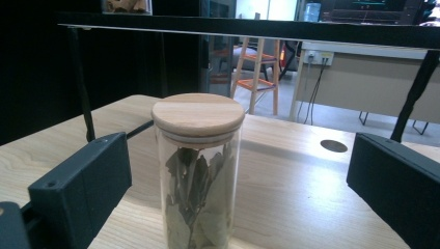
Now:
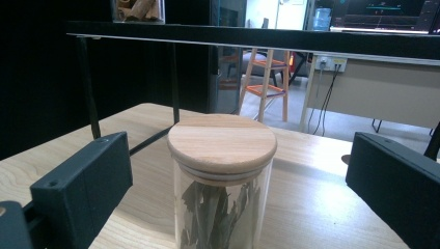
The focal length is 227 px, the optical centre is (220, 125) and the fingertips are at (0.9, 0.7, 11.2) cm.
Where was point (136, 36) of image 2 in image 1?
[124, 26]
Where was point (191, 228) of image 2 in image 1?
[174, 190]
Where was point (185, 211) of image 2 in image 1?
[169, 178]
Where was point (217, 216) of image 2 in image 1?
[195, 177]
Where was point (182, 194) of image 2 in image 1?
[165, 162]
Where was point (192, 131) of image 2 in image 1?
[173, 105]
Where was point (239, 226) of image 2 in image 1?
[214, 187]
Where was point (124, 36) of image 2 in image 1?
[112, 27]
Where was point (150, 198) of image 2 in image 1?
[140, 179]
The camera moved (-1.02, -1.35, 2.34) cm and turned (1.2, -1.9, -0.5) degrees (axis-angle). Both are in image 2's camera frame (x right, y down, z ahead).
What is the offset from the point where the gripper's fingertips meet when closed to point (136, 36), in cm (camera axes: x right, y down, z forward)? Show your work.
Same point in image 1: (124, 26)
Lens distortion: small
Corrected for the turn = (124, 26) rotated by (-1.2, 1.9, 0.5) degrees = (134, 32)
Disparity in y = 32 − 36 = -4 px, too small to triangulate
Depth by eye ≈ 23.5 cm
Right of the camera = (x − centre x) × depth ÷ focal length = (136 − 220) × 23.5 ÷ 227 = -8.7 cm
Down from the camera = (y − centre y) × depth ÷ focal length = (36 − 125) × 23.5 ÷ 227 = -9.2 cm
From the fingertips = (right, down, depth) − fingertips = (-8.7, -9.2, 23.5) − (0.9, 0.7, 11.2) = (-9.6, -9.9, 12.3) cm
Between the fingers? no
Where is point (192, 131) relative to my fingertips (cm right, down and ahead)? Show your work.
Same point in image 1: (173, 105)
Lens distortion: small
Corrected for the turn = (173, 105) rotated by (-1.2, 1.9, 0.5) degrees = (181, 110)
Disparity in y = 110 − 131 = -21 px
Pixels from centre = 110 − 125 = -15 px
Depth = (focal length × move down − pixels from centre × move ahead) ÷ disparity = (227 × (-1.35) − (-15) × 2.34) ÷ (-21) = (-306.45 − (-35.1)) ÷ (-21) = -271.35 ÷ (-21) = 12.9 cm
Right of the camera = (x − centre x) × depth ÷ focal length = (192 − 220) × 12.9 ÷ 227 = -1.6 cm
Down from the camera = (y − centre y) × depth ÷ focal length = (131 − 125) × 12.9 ÷ 227 = 0.3 cm
From the fingertips = (right, down, depth) − fingertips = (-1.6, 0.3, 12.9) − (0.9, 0.7, 11.2) = (-2.5, -0.4, 1.7) cm
Between the fingers? no
